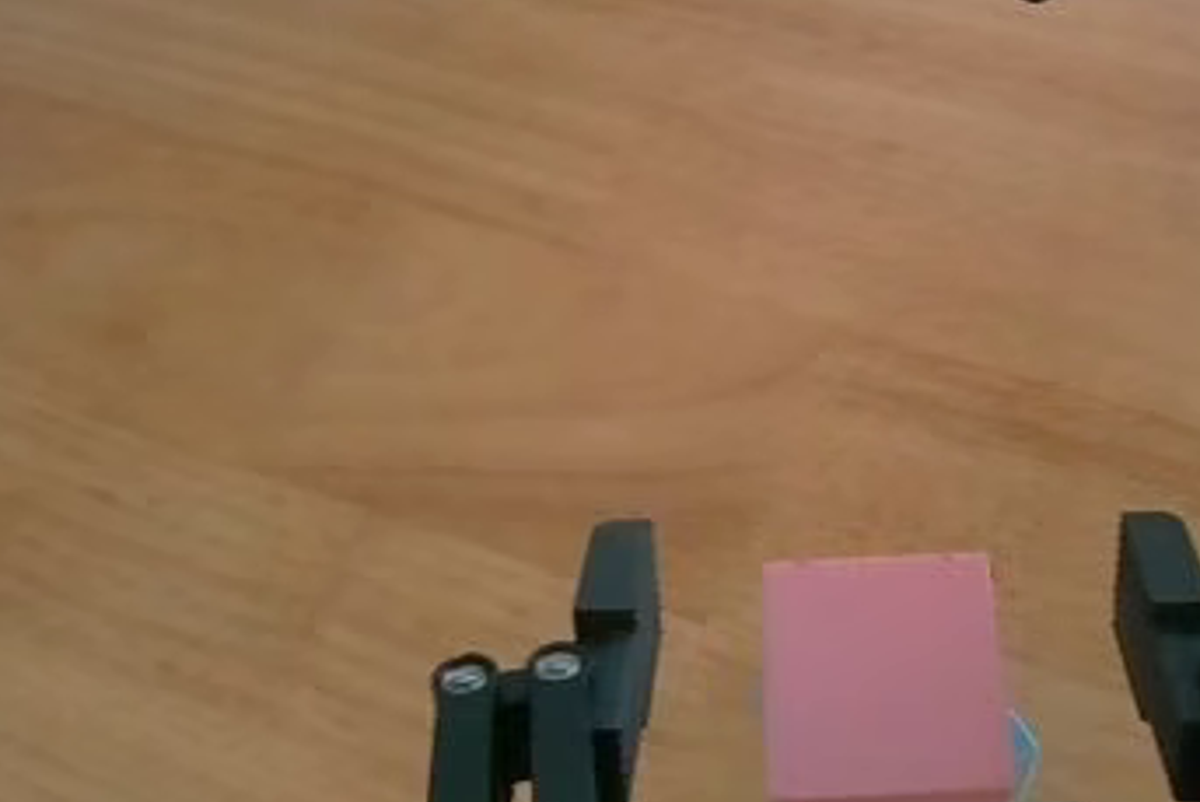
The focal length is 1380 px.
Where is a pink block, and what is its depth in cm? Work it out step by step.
Pixel: (883, 674)
Edge pixels: (763, 693), (1000, 680)
Size in the image = sqrt((1000 - 763)^2 + (693 - 680)^2) = 237 px
True size ≈ 2.8 cm
Distance from the camera = focal length * true size / size in the image = 1380 * 2.8 / 237 = 16.3 cm
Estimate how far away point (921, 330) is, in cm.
31.1
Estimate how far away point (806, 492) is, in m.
0.28
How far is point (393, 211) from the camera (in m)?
0.34
